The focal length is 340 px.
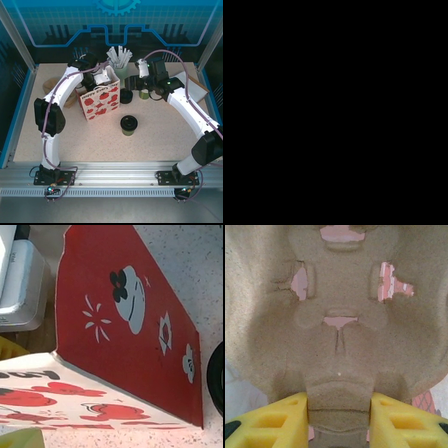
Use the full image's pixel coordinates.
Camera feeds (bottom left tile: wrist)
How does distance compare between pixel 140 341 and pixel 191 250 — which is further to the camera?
pixel 191 250

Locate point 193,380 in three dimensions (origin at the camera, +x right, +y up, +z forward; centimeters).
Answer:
(7.9, -4.3, 32.2)

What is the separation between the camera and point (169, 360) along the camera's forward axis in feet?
0.834

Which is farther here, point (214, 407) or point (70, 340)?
point (214, 407)

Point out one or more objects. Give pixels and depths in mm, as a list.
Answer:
- bag (119,318): 177 mm

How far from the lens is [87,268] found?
15.2 cm

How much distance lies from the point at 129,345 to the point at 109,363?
0.027 metres

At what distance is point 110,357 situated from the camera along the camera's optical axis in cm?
16.4

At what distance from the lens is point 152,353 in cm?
22.0

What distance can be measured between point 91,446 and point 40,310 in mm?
256

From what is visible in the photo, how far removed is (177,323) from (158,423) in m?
0.089

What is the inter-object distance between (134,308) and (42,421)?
0.171m

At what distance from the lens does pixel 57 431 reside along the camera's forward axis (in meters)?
0.416

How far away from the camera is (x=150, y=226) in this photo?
1.546 ft

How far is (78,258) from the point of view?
0.479ft

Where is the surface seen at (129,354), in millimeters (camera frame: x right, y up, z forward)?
(10, -10, 187)

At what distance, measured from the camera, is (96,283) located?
15.8cm

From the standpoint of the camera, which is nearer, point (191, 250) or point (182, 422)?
point (182, 422)
